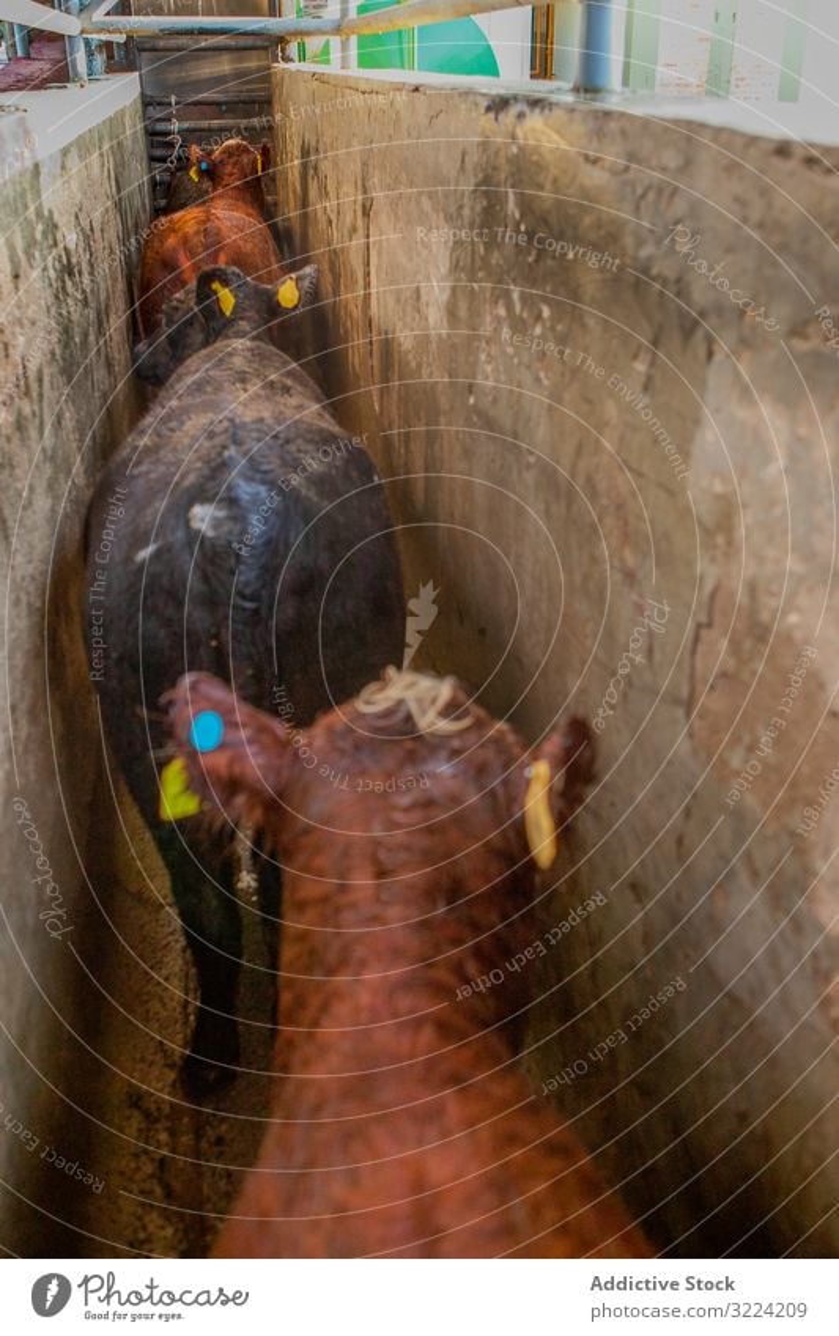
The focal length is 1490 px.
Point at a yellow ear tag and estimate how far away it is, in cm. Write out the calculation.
Position in the image: (540, 817)
Edge pixels: (537, 760), (543, 870)
Size in the image = √((543 − 537)² + (870 − 760)²) = 110 px
Actual size ≈ 7.9 cm
Depth = focal length × actual size ÷ size in the image = 1490 × 7.9 ÷ 110 = 107.0 cm
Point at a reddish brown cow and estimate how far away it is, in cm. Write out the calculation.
Position in the image: (402, 976)
Edge pixels: (364, 693), (444, 1254)
Size in the image = √((444 − 364)² + (1254 − 693)²) = 567 px
Actual size ≈ 40.0 cm
Depth = focal length × actual size ÷ size in the image = 1490 × 40.0 ÷ 567 = 105.1 cm
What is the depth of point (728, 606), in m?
1.017
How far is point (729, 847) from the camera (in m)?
1.031
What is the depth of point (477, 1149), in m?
0.975
